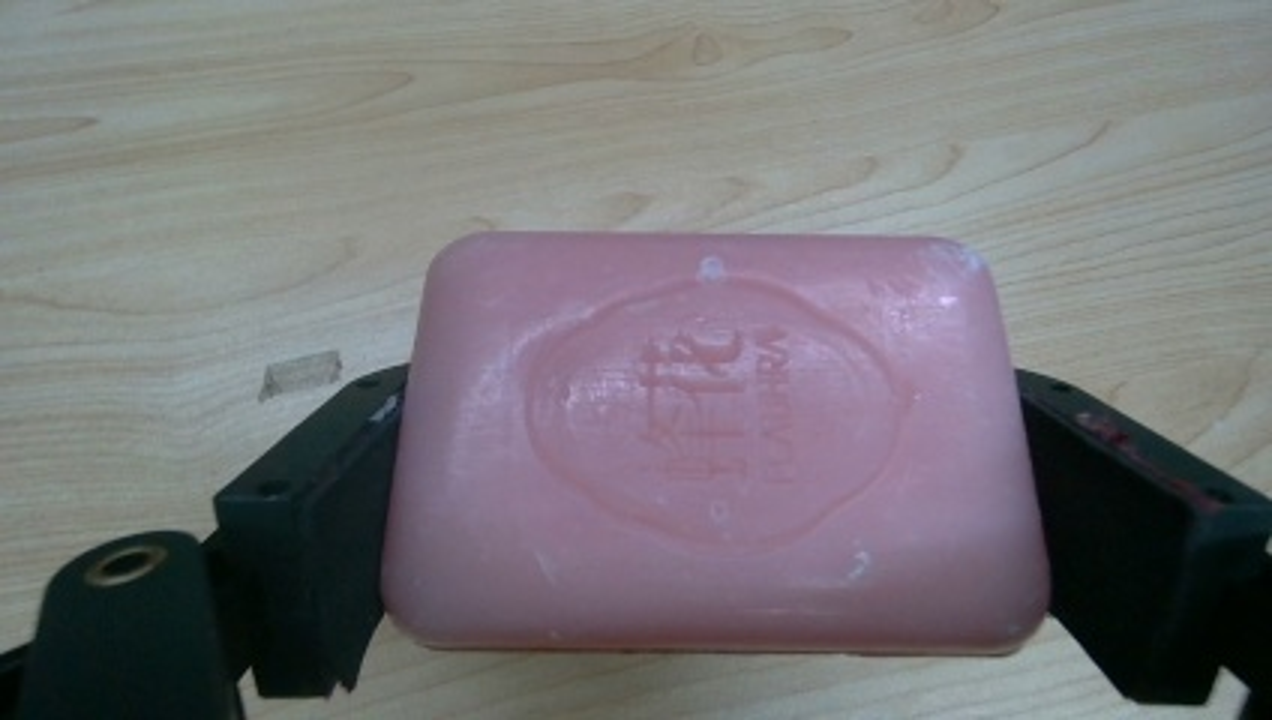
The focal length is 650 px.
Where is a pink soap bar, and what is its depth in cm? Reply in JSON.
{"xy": [712, 460], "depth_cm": 7.4}
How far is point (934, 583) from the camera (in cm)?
7.1
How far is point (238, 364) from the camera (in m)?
0.18
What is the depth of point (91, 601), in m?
0.06
